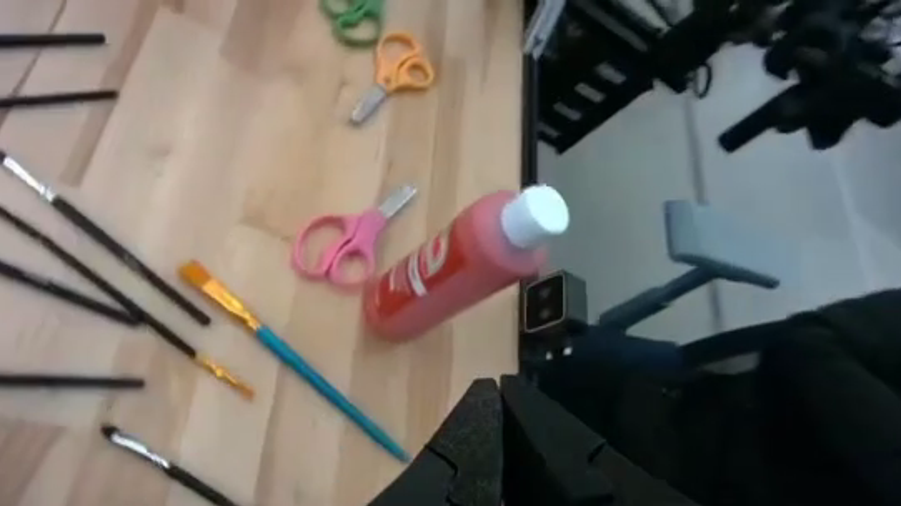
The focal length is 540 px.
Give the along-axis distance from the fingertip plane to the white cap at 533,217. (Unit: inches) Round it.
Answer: Around 6 in to go.
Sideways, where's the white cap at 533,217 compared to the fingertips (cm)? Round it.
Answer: Roughly 3 cm right for the white cap at 533,217.
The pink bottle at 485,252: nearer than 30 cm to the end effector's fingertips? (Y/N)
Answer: Y
